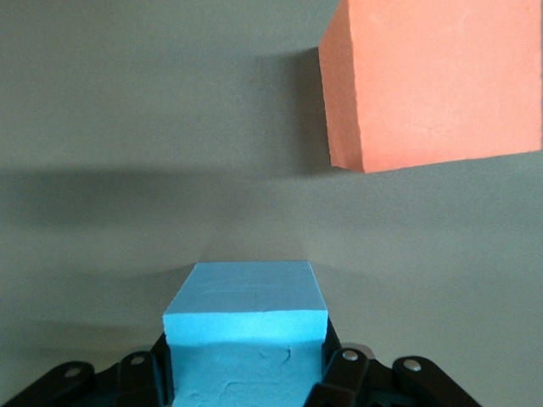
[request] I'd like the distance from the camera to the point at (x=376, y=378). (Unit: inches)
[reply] 4.2
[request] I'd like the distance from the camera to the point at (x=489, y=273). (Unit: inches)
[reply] 7.2
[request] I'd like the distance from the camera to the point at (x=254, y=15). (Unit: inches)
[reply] 6.2
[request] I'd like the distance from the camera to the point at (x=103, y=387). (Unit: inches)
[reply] 4.2
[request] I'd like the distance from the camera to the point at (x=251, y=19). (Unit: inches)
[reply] 6.2
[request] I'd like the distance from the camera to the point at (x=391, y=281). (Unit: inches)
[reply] 7.1
